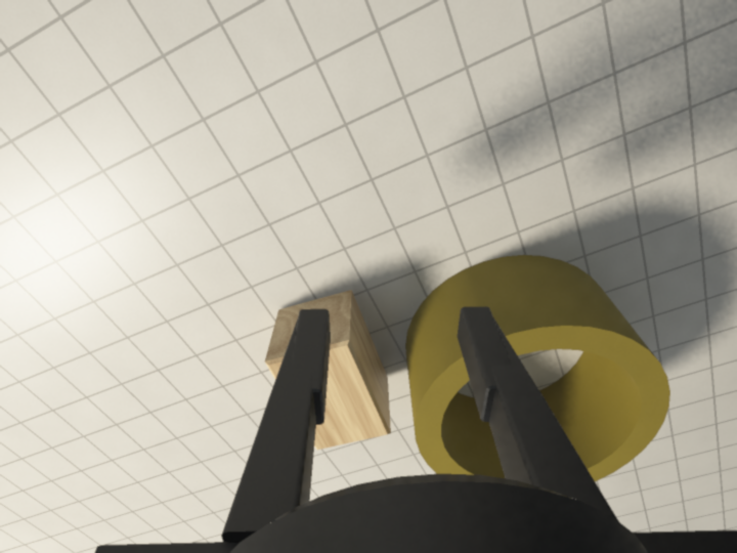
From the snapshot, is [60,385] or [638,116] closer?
[638,116]

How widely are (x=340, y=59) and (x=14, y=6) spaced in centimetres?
10.3

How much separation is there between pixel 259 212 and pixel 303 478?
120 millimetres

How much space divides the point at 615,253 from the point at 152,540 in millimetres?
330

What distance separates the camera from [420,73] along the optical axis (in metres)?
0.157

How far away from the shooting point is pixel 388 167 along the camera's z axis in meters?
0.174

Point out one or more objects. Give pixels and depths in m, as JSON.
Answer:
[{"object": "block", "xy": [348, 372], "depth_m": 0.180}]

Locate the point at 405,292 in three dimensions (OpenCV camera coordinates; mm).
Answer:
(16, 7, 205)

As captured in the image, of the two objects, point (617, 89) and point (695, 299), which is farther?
point (695, 299)

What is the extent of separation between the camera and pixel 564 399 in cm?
22.3

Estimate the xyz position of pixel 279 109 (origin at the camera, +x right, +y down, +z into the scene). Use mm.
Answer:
(-31, -59, 163)

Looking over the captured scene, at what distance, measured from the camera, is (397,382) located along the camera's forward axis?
234mm

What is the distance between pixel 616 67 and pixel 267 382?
19.8 cm

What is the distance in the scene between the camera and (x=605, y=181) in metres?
0.178

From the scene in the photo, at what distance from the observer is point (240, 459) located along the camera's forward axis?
26.5 centimetres

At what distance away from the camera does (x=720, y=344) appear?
221 mm

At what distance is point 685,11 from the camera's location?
148 mm

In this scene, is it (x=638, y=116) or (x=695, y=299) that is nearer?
(x=638, y=116)
